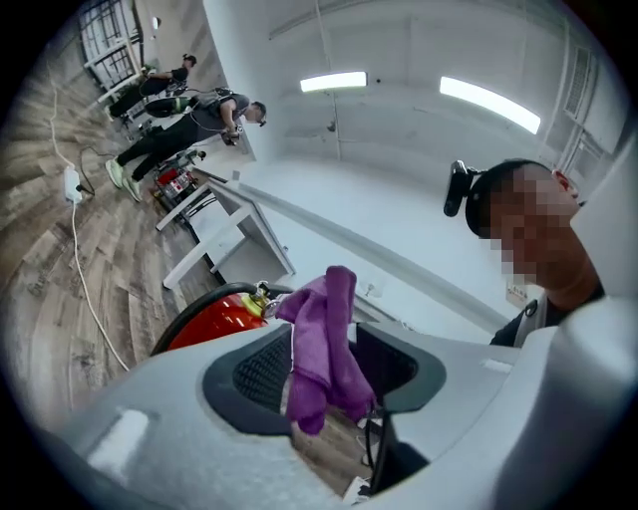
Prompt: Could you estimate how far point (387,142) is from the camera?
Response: Estimated at 2065 millimeters.

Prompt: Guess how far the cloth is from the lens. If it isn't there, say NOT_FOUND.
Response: Looks like 114 millimeters.

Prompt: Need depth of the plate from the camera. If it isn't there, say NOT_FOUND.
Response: NOT_FOUND

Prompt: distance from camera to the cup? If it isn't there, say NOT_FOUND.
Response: NOT_FOUND

